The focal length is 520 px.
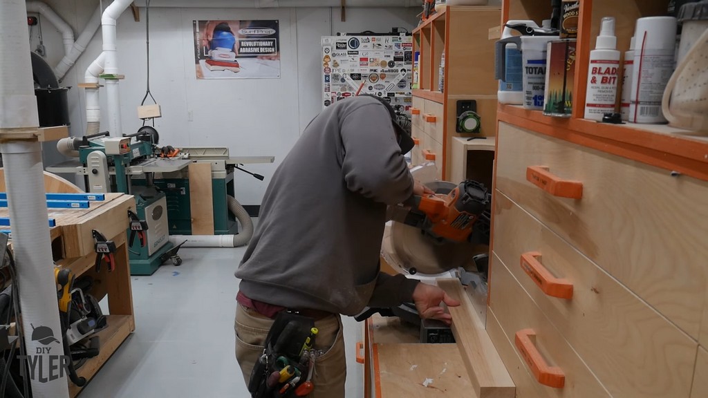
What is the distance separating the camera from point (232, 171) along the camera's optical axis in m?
4.91

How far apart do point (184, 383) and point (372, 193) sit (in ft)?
5.52

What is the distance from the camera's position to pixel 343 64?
4.91 m

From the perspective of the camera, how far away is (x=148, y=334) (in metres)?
2.99

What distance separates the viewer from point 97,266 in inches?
88.0

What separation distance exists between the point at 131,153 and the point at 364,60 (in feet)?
7.40

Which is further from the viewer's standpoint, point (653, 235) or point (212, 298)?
point (212, 298)

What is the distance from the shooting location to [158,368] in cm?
263

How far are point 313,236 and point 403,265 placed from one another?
0.60 m

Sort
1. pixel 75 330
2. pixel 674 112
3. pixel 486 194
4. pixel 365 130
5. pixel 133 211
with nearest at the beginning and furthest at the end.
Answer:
pixel 674 112 → pixel 365 130 → pixel 486 194 → pixel 75 330 → pixel 133 211

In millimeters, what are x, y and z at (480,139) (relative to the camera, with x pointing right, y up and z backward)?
(470, 220, -1935)

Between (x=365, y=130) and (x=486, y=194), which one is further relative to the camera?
(x=486, y=194)

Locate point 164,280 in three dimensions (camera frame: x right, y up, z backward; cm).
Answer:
(-138, -59, -379)

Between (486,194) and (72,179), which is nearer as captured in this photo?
(486,194)

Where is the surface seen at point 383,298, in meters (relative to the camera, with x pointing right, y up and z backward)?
(0.09, -0.32, -1.65)

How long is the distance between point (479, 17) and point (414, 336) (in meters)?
1.20

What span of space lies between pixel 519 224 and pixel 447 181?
88 cm

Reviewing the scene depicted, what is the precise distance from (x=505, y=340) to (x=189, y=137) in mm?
4926

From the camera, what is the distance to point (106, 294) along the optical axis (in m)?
3.04

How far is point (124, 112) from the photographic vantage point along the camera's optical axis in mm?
5570

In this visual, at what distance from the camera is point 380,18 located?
541cm

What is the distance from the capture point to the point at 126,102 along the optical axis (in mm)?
5535

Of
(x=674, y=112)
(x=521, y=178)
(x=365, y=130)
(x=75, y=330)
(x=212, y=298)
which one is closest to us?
(x=674, y=112)
